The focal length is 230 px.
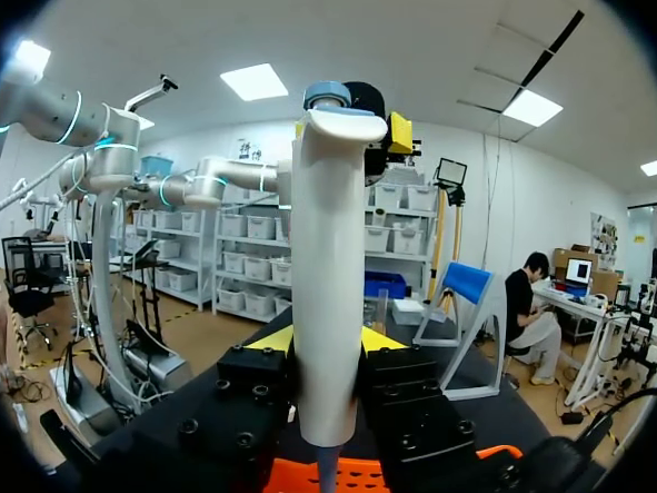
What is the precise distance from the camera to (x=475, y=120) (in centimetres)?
215.8

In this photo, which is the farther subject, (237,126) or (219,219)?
(237,126)

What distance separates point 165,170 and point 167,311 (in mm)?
2174

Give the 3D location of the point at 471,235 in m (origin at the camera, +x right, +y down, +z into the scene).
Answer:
(1.727, -0.127, 2.450)

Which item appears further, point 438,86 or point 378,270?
point 378,270

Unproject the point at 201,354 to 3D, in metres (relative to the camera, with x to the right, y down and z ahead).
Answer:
(-1.064, 0.912, 1.616)

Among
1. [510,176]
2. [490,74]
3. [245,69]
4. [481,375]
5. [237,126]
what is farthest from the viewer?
[237,126]

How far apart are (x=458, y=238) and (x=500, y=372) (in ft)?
6.76

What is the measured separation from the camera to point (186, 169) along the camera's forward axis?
3.18m

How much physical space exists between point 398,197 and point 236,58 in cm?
209.5

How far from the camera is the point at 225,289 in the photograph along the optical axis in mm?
2651

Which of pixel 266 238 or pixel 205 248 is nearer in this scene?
pixel 266 238

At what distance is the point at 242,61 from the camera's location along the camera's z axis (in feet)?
5.28

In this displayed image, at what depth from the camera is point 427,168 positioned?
8.345 feet

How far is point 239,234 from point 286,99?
168.7 cm

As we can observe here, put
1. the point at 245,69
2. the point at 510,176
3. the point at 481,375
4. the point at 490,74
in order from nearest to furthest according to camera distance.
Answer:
1. the point at 481,375
2. the point at 490,74
3. the point at 245,69
4. the point at 510,176

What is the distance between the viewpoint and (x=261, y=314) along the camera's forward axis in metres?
2.42

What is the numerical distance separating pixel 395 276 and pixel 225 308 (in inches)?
78.05

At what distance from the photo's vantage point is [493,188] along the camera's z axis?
2.38 meters

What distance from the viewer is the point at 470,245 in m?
2.45

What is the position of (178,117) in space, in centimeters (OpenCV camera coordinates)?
(-227.3, -193.8, 261.3)

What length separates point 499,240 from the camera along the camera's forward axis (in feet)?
7.82

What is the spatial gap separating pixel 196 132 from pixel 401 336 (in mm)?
4107
